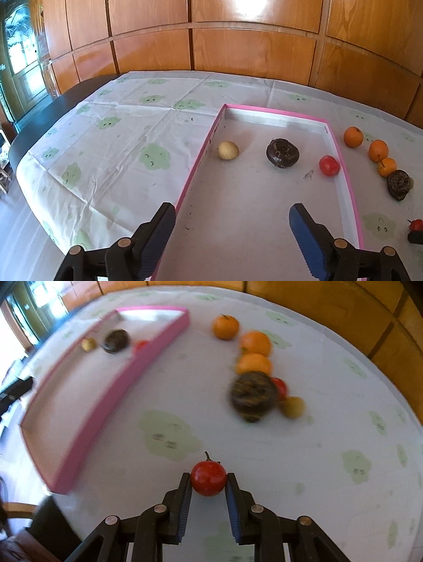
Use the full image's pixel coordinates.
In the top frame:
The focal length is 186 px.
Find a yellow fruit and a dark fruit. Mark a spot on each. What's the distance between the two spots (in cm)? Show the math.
Yellow fruit: pixel (228, 151), depth: about 24.7 cm
Dark fruit: pixel (282, 152), depth: about 23.7 cm
Difference in the image plane: about 7.1 cm
Depth difference = 24.7 - 23.7 = 1.0 cm
Distance = sqrt(difference in the image plane^2 + depth difference^2) = sqrt(7.1^2 + 1.0^2) = 7.2 cm
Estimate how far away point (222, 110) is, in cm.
31.3
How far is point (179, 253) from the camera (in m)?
0.162
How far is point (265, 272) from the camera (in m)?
0.151
